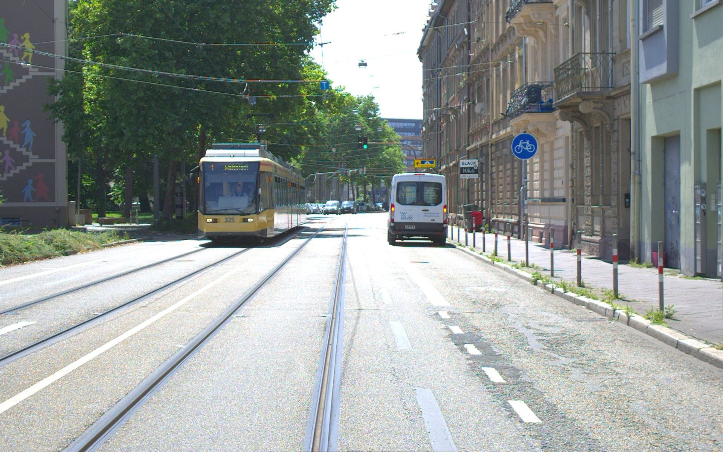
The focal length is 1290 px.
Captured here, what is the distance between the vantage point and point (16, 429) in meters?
8.52

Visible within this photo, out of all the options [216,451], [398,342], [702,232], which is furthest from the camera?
[702,232]

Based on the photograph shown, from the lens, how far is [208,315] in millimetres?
17350

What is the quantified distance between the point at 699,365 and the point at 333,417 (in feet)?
16.1

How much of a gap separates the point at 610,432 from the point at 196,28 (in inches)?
2133

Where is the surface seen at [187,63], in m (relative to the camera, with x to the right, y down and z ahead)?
(-8.26, -7.53, 62.06)

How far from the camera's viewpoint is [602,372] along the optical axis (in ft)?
39.7

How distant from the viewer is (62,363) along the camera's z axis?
12.0 m

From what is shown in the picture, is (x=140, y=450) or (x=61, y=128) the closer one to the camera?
(x=140, y=450)

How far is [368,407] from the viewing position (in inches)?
384

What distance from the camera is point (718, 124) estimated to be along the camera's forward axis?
23890 mm

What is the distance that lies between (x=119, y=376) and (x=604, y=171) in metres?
25.1

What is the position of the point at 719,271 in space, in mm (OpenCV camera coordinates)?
(6658, 925, 23817)

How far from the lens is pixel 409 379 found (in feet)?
37.0

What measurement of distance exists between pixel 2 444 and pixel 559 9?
34279mm

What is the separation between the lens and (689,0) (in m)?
25.3

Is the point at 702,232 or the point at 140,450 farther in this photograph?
the point at 702,232

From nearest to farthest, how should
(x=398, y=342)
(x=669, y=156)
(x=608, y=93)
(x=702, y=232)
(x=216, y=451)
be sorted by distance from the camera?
1. (x=216, y=451)
2. (x=398, y=342)
3. (x=702, y=232)
4. (x=669, y=156)
5. (x=608, y=93)

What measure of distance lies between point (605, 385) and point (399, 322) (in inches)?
216

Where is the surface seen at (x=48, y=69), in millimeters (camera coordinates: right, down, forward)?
(-15203, -7393, 63064)

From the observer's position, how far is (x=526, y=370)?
1206cm

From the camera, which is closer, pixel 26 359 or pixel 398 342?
pixel 26 359

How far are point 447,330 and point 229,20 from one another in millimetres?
43629
